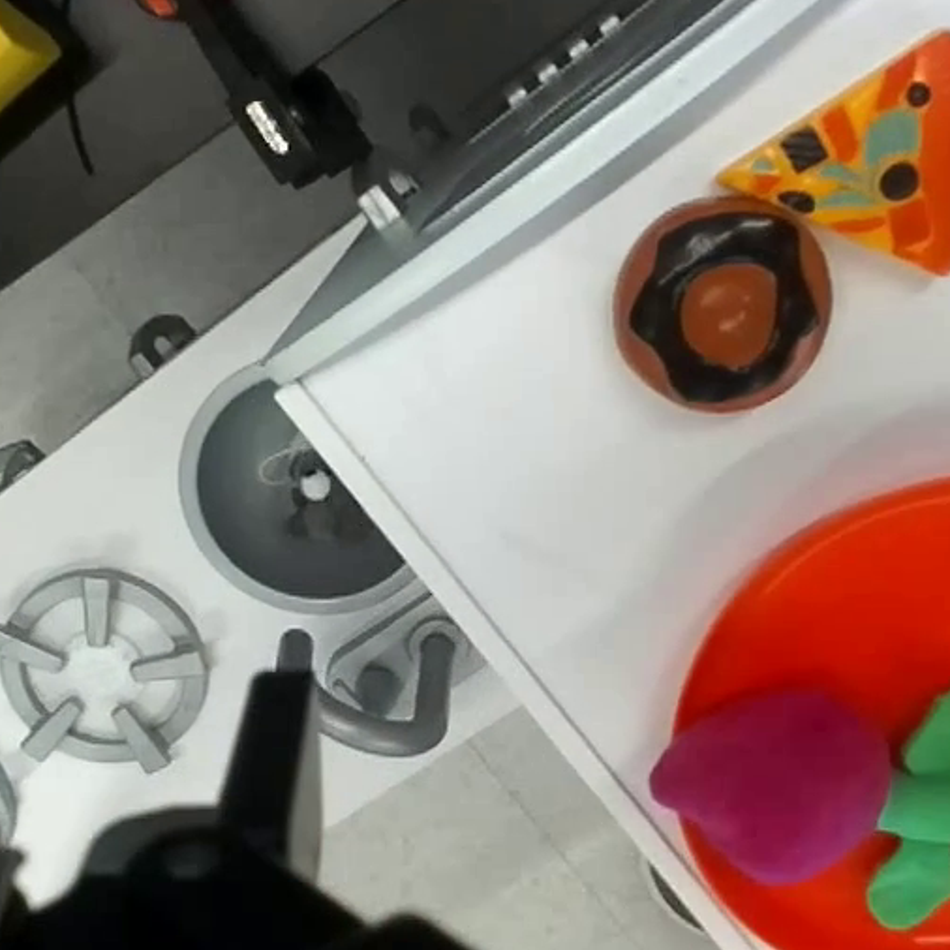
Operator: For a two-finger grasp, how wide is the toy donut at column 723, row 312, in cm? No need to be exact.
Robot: 6 cm
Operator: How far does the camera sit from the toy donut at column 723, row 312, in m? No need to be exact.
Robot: 0.37 m
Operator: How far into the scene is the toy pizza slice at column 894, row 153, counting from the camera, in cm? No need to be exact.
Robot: 36 cm
